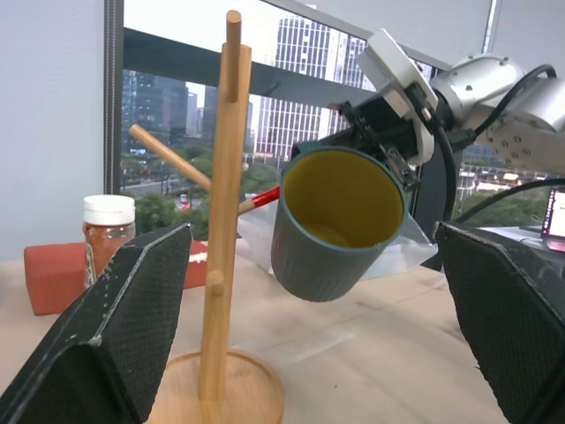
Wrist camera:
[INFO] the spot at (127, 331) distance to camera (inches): 2.4
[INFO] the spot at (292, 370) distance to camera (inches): 13.5
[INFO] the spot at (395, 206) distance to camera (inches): 8.5
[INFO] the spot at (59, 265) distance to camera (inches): 15.7
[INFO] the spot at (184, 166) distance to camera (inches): 9.0
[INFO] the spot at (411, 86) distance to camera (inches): 8.7
